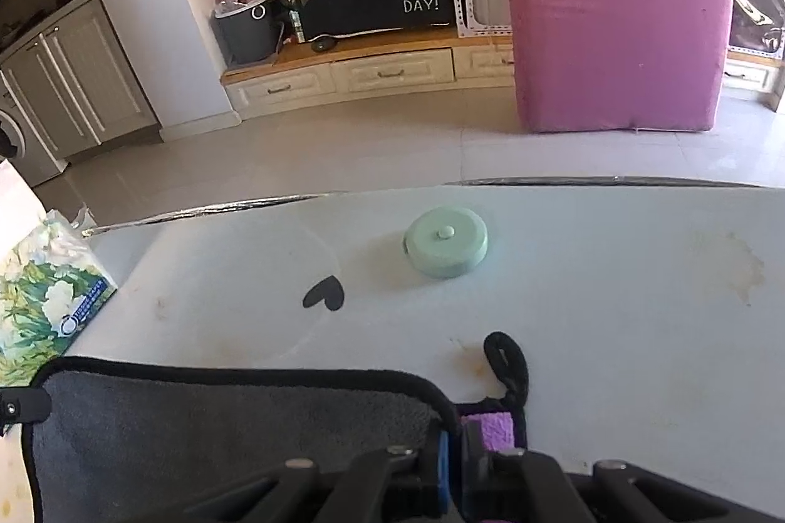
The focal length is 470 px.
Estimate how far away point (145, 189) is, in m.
1.637
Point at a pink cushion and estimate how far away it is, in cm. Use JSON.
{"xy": [620, 17], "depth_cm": 116.8}
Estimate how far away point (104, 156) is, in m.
1.888
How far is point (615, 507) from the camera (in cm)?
7.4
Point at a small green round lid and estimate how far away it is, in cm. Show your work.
Location: (446, 240)
Endpoints: (410, 260), (484, 223)
Span in pixels = √((484 − 410)² + (260 − 223)²) = 83 px
Real span ≈ 5.1 cm
Depth = focal length × real span / span in pixels = 470 × 5.1 / 83 = 28.9 cm
